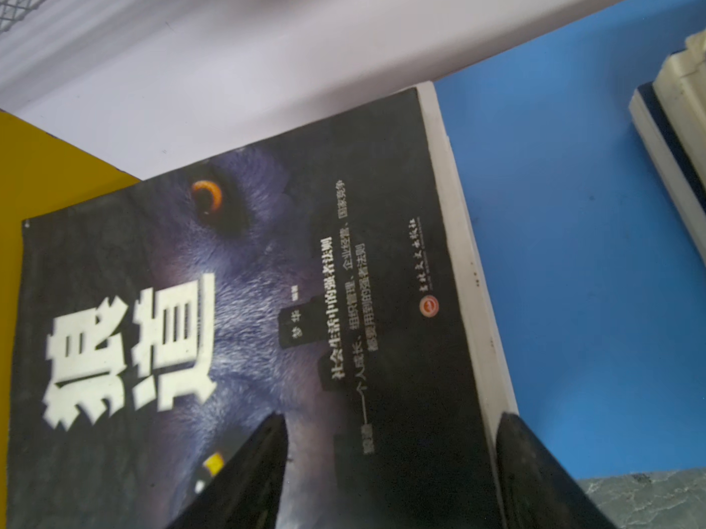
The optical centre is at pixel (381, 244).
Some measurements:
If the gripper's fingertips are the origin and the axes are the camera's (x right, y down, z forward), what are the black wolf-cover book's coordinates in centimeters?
(-5.8, -3.2, 4.2)
